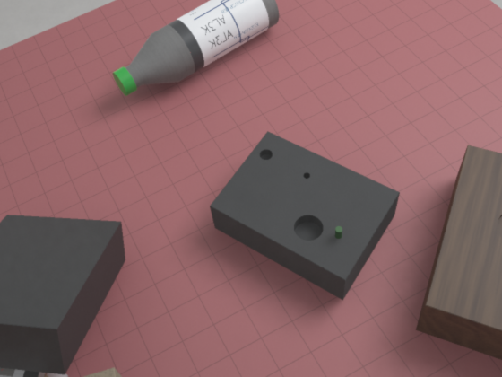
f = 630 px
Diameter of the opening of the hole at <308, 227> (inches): 1.0 inches
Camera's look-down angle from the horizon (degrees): 57 degrees
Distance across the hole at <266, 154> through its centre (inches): 0.5 inches
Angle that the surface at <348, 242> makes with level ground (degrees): 0 degrees
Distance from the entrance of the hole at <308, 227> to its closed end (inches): 0.5 inches
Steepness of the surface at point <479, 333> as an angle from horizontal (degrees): 90 degrees
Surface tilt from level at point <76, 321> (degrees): 90 degrees
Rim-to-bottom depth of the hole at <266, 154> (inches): 0.3 inches
